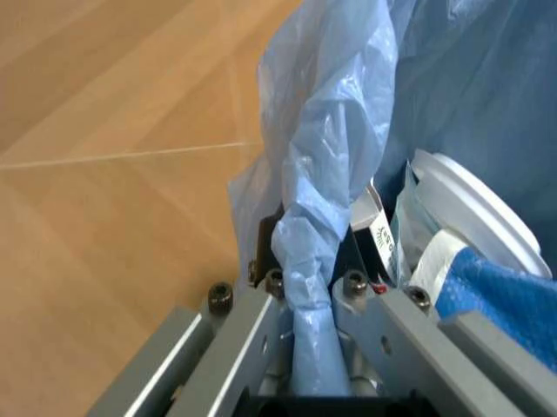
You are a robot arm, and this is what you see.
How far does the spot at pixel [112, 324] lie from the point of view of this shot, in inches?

15.6in

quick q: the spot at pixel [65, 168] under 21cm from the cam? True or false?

false

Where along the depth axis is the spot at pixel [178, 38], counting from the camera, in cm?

61.6cm

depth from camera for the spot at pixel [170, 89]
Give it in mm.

561mm

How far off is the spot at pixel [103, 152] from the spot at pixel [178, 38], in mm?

257mm

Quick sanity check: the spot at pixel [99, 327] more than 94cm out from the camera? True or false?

false

